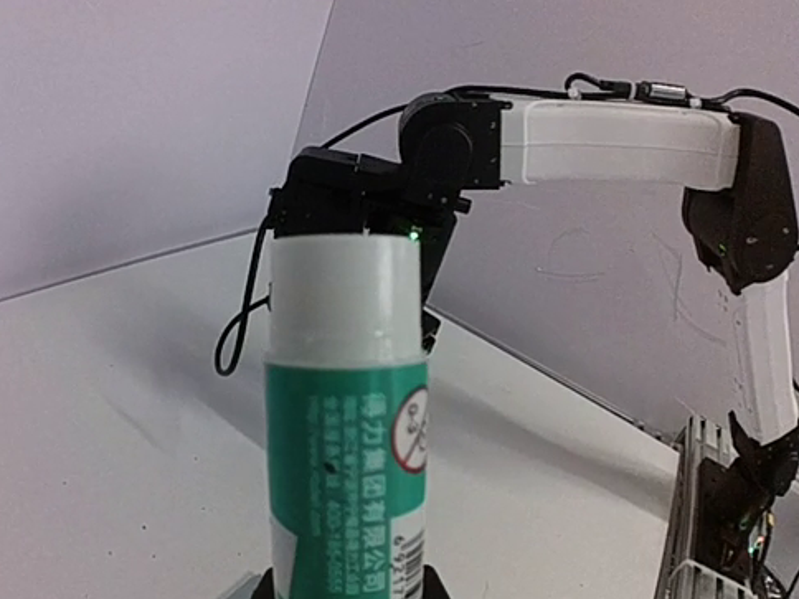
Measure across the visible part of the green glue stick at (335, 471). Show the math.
Real size: about 1.7 cm
Opposite edges: (269, 471), (423, 471)
Apparent size = 423 - 269 = 154 px
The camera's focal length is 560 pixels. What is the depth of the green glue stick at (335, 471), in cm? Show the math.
Distance from the camera = focal length * real size / apparent size = 560 * 1.7 / 154 = 6.2 cm
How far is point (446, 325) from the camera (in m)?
0.778
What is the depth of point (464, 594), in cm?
39.0
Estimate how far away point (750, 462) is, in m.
0.454
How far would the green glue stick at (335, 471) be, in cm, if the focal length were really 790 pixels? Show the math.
Distance from the camera = focal length * real size / apparent size = 790 * 1.7 / 154 = 8.7 cm
